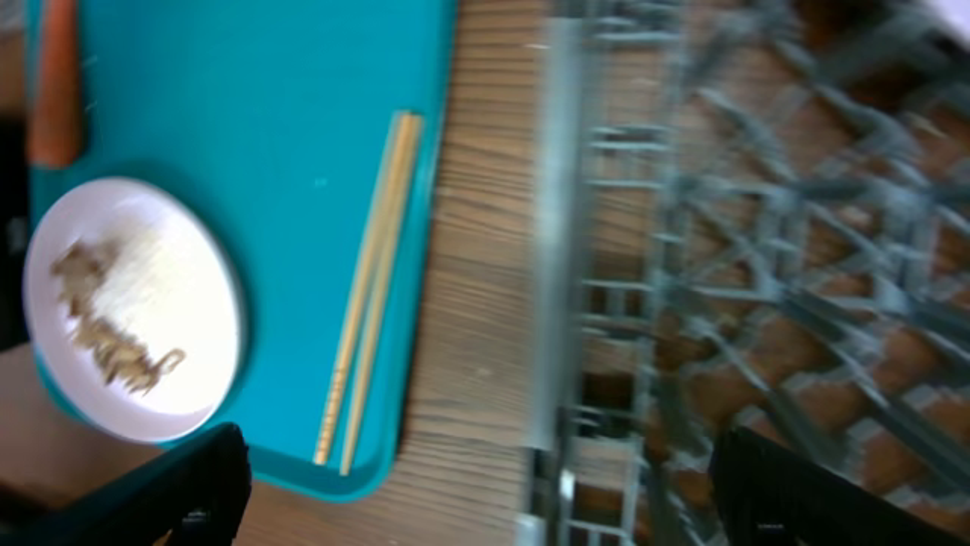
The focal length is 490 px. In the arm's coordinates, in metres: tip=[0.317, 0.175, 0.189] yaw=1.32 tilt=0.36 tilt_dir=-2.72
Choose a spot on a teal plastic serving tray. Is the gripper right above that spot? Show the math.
Teal plastic serving tray: at (247, 91)
Where the gripper would land: (538, 328)
Gap right in the picture ≈ -0.200 m
Gap up in the picture ≈ 0.115 m
Picture right, in the arm's axes = (cos(yaw), sin(yaw)) = (cos(1.32), sin(1.32)) = (0.248, 0.969)
Picture up, in the arm's axes = (-sin(yaw), cos(yaw)) = (-0.969, 0.248)
Move = gap right · picture right + gap up · picture up = -0.200 · (0.248, 0.969) + 0.115 · (-0.969, 0.248) = (-0.161, -0.165) m
Target = tip + move = (0.317, 0.175) + (-0.161, -0.165) = (0.156, 0.010) m
Length of the move = √((-0.161)² + (-0.165)²) = 0.231 m
Lined up (within 0.02 m)? 0.231 ≥ 0.02, so no
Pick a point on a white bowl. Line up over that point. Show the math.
White bowl: at (109, 205)
Where the gripper would land: (538, 328)
Gap right in the picture ≈ -0.313 m
Gap up in the picture ≈ 0.043 m
Picture right, in the arm's axes = (cos(yaw), sin(yaw)) = (cos(1.32), sin(1.32)) = (0.248, 0.969)
Picture up, in the arm's axes = (-sin(yaw), cos(yaw)) = (-0.969, 0.248)
Move = gap right · picture right + gap up · picture up = -0.313 · (0.248, 0.969) + 0.043 · (-0.969, 0.248) = (-0.119, -0.293) m
Target = tip + move = (0.317, 0.175) + (-0.119, -0.293) = (0.198, -0.118) m
Length of the move = √((-0.119)² + (-0.293)²) = 0.316 m
Lined up to begin with (within 0.02 m)? 0.316 ≥ 0.02, so no
